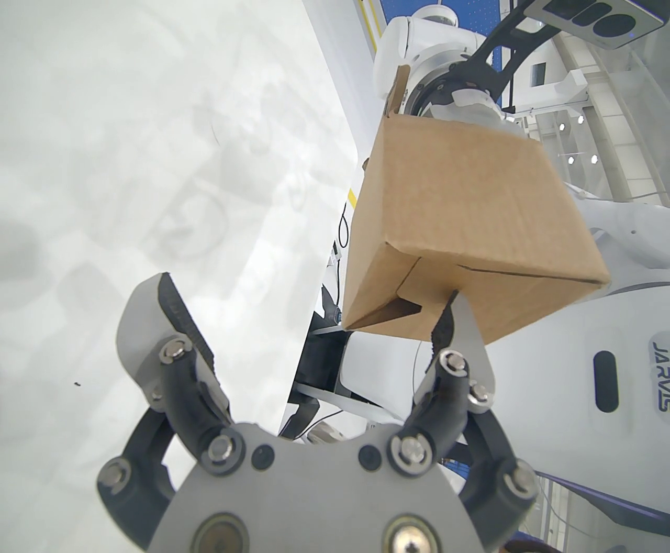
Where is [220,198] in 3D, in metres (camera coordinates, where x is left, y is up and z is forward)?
(0.114, 0.093, 0.282)

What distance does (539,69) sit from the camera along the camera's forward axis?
367.1cm

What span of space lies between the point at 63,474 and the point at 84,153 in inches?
9.27

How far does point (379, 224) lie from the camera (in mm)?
82

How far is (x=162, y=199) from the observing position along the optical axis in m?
0.226

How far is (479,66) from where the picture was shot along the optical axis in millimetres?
168

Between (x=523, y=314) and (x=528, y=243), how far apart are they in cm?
4.1

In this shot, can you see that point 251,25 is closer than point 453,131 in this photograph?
No

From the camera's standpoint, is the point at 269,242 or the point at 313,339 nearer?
the point at 269,242

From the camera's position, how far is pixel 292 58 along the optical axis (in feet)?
1.255

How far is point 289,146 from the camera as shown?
389 mm

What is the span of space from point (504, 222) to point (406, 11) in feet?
10.446

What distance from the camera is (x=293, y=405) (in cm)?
83.6

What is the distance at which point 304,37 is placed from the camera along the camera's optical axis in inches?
15.95

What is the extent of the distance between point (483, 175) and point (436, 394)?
8.1 centimetres

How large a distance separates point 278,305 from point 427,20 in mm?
371

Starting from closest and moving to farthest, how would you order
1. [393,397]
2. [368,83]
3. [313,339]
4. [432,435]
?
1. [432,435]
2. [393,397]
3. [313,339]
4. [368,83]

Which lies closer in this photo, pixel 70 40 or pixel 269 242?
pixel 70 40

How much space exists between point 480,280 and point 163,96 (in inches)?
11.65

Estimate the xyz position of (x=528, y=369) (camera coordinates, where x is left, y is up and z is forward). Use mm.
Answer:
(-295, -126, 341)

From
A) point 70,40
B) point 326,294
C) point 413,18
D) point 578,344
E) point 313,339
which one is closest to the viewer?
point 70,40

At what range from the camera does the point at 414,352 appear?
484 mm

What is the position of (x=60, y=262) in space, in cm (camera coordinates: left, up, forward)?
(18.2, 1.3, 16.4)
